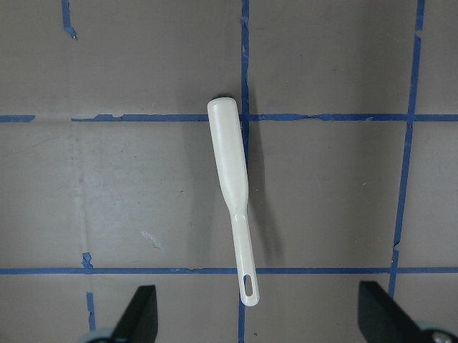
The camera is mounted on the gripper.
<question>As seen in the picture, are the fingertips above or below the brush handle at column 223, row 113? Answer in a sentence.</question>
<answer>The fingertips appear below the brush handle at column 223, row 113 in the picture.</answer>
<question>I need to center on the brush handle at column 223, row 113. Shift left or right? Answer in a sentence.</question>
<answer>In this image, the brush handle at column 223, row 113 sits on the gripper's left.</answer>
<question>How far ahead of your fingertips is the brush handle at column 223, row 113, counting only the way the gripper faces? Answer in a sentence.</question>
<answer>Looking down the gripper's axis, the fingertips are behind the brush handle at column 223, row 113 by 11.3 inches.</answer>
